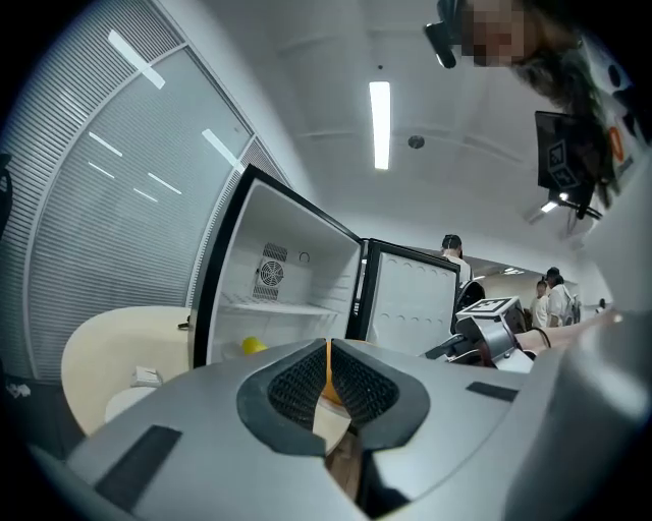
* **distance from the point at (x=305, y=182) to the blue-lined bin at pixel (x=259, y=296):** no blue-lined bin in this image
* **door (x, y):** (x=413, y=297)
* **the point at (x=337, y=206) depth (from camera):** 10.5 ft
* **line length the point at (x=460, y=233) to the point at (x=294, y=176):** 10.3 ft
